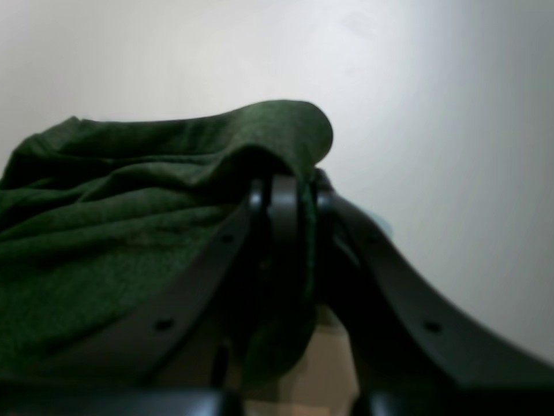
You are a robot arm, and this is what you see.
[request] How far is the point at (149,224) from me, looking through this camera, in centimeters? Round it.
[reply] Looks like 14 cm.
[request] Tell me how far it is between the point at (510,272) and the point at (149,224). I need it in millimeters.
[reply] approx 143 mm
